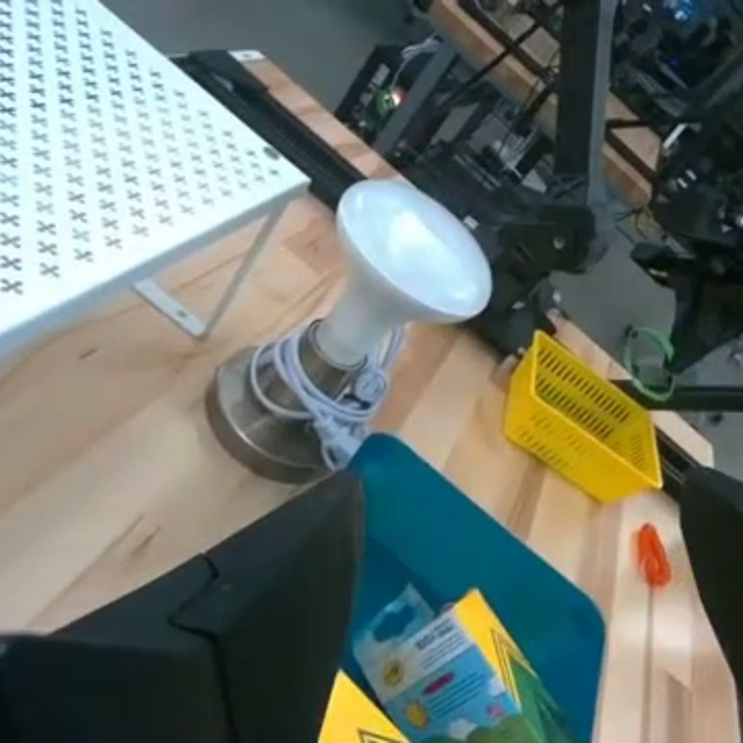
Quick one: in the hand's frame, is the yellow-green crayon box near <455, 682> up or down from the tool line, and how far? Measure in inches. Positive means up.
-8

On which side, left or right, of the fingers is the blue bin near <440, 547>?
left

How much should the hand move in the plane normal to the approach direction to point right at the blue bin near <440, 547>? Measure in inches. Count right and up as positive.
[-1, -7]

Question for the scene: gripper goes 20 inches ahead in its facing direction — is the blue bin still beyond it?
No.

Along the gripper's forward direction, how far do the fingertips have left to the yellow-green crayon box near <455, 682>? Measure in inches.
6

